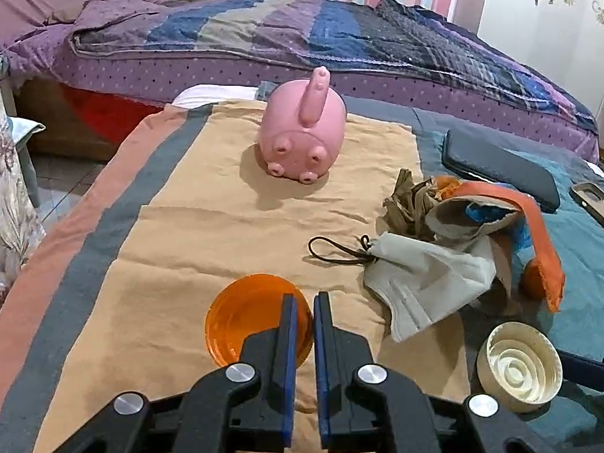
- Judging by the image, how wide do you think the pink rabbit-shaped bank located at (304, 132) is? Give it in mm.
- 71 mm
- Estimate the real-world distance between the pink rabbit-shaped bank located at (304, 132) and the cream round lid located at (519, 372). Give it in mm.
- 232 mm
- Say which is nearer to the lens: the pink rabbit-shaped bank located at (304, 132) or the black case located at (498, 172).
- the pink rabbit-shaped bank
